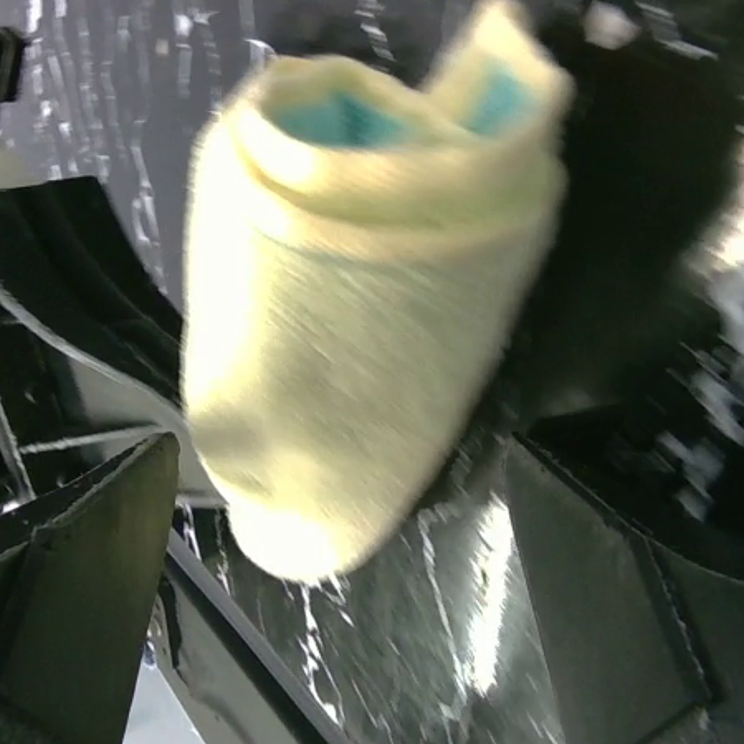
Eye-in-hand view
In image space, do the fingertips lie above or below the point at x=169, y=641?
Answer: above
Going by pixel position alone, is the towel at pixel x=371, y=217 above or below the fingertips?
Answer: above
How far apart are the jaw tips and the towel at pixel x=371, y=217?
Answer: around 6.5 cm
